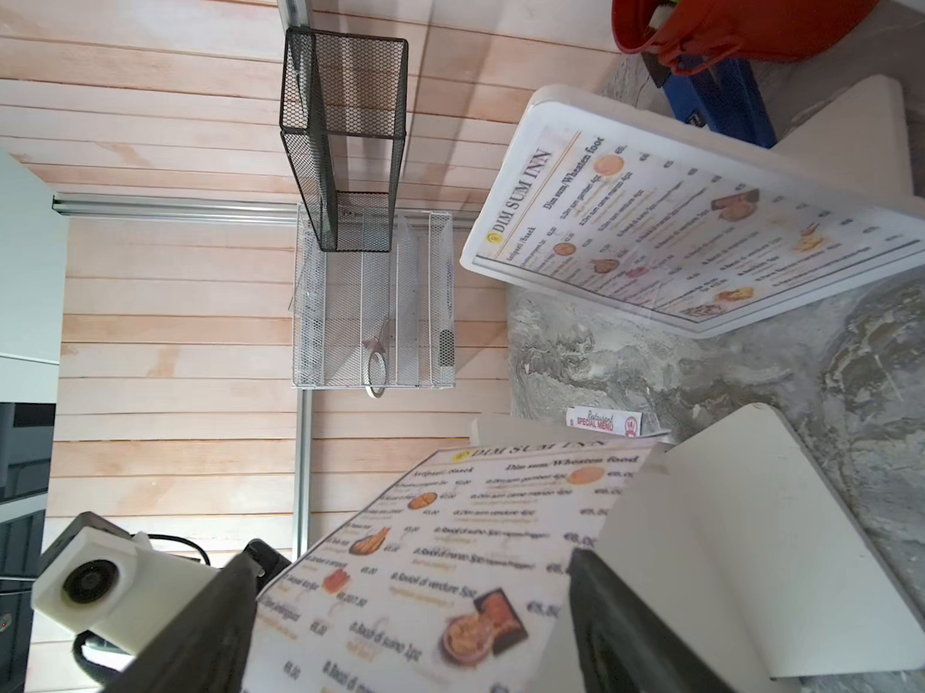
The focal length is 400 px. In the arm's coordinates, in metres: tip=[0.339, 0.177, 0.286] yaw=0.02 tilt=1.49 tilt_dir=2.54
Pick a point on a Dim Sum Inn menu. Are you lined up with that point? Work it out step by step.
Dim Sum Inn menu: pixel (614, 220)
Spot straight below the gripper: right of the image
Error right in the image ≈ -0.110 m
Error up in the image ≈ 0.145 m
Image right, in the arm's axes = (cos(yaw), sin(yaw)) = (cos(0.02), sin(0.02)) = (1.000, 0.020)
Image up, in the arm's axes = (-sin(yaw), cos(yaw)) = (-0.020, 1.000)
Move = error right × image right + error up × image up = -0.110 × (1.000, 0.020) + 0.145 × (-0.020, 1.000) = (-0.113, 0.143) m
Target = tip + move = (0.339, 0.177) + (-0.113, 0.143) = (0.226, 0.320) m
Length of the move = √((-0.113)² + 0.143²) = 0.182 m
Lined up (within 0.02 m)? 0.182 ≥ 0.02, so no
